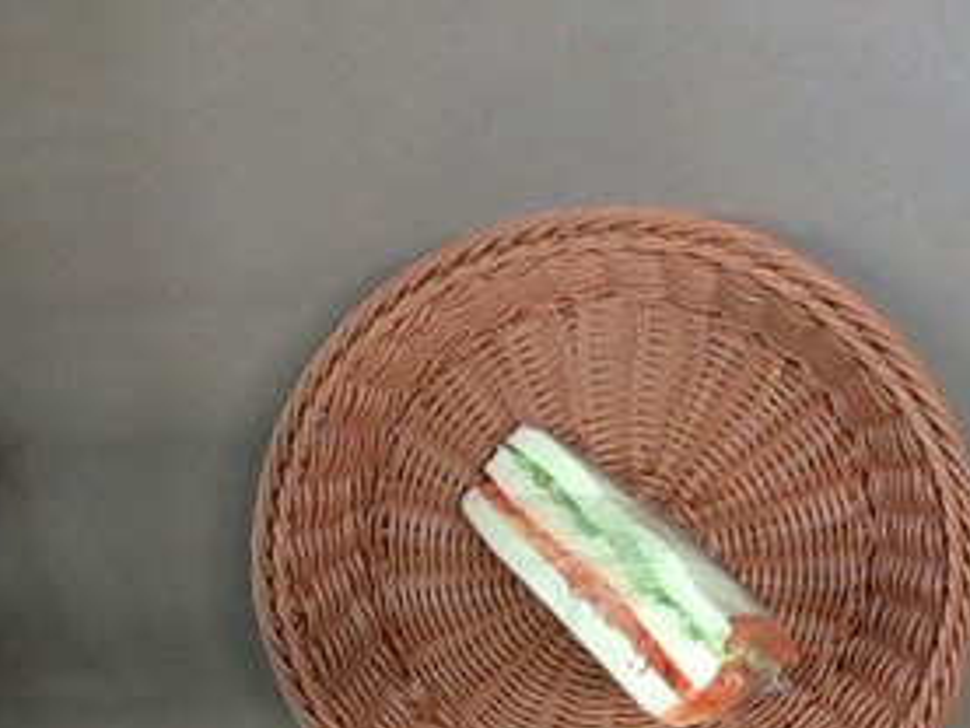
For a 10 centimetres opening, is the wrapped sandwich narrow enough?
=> yes
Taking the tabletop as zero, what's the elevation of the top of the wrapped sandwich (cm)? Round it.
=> It reaches 13 centimetres.
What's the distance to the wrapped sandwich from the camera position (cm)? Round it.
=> It's about 49 centimetres away.
